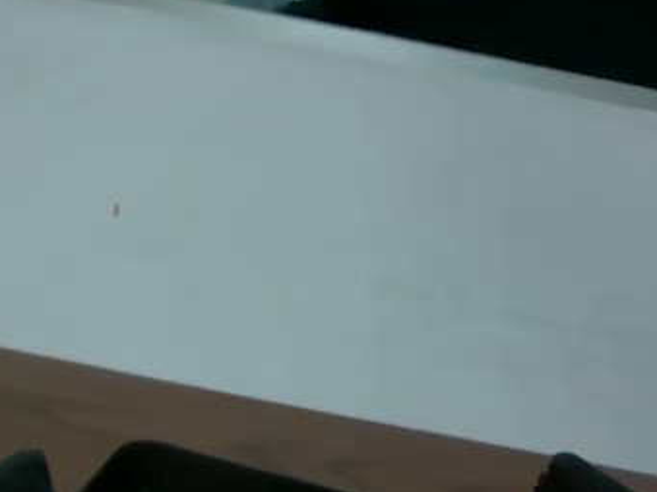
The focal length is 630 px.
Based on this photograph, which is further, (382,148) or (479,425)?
(479,425)

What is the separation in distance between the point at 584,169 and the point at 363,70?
22.2 centimetres

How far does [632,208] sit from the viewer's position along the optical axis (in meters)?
0.597

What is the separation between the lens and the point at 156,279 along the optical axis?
60.6 cm

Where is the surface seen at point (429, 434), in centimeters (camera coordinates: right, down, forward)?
(10.2, 19.4, 64.5)

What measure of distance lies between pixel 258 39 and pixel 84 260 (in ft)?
0.878

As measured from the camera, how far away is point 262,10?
0.590 metres

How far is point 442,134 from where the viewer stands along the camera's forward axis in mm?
579

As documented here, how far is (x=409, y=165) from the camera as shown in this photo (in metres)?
0.584

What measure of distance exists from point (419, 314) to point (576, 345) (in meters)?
0.158

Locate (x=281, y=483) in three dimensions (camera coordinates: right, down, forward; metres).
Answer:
(-0.034, 0.169, 0.443)

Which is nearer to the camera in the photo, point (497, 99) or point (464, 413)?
point (497, 99)

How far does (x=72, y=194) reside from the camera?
588 millimetres

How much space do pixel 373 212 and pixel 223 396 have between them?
9.37 inches

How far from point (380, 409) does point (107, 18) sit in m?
0.452

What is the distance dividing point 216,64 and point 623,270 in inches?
16.76

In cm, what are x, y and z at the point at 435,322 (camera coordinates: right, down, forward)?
(10.3, 7.5, 61.7)

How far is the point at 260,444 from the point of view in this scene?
21.83 inches

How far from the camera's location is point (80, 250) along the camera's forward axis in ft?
1.969

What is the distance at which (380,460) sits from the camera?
1.881 feet
